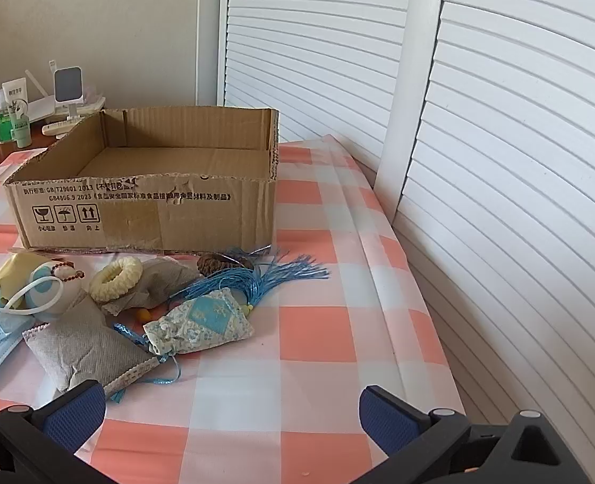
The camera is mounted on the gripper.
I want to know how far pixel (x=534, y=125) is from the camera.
31.3 cm
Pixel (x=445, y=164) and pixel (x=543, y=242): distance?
14.6 cm
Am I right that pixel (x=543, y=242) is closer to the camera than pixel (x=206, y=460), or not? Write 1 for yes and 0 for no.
0
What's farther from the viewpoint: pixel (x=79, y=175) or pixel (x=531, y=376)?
pixel (x=79, y=175)
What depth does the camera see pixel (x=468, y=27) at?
34.6 cm
